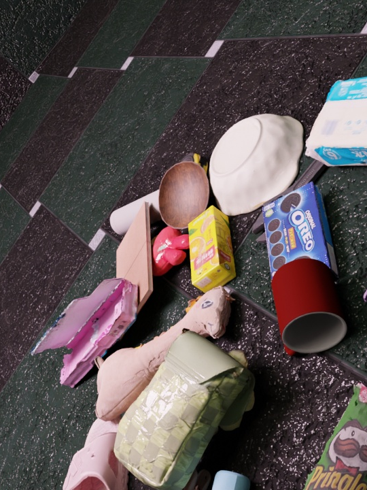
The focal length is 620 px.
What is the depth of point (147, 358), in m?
0.887
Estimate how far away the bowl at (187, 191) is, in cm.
104.0
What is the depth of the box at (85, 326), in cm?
103.3
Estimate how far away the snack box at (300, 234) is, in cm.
81.0
